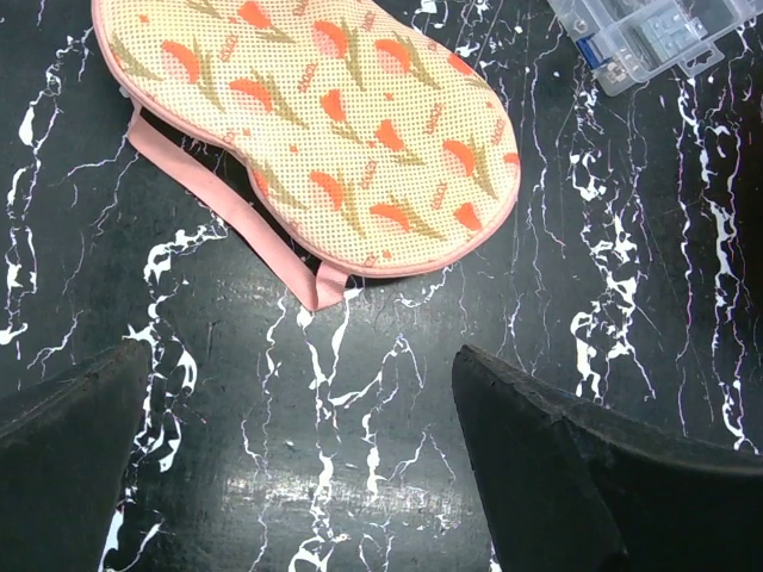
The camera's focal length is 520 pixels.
how much to nudge the hand left or right for the pink strap near <204, 179>
Report lengths in m. Return JSON. Use signs: + is right.
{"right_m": -0.07}
Do I correct left or right to get aligned with the flat tulip-print pouch near <323, 119>? Return JSON.
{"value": "right"}
how far forward along the gripper's pointing direction is the pink strap near <204, 179> relative to the finger tips
Report lengths in m. Return JSON.
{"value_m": 0.21}
How far ahead, along the approach direction, is the flat tulip-print pouch near <323, 119> from the gripper fingers in m? Return JSON.
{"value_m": 0.22}
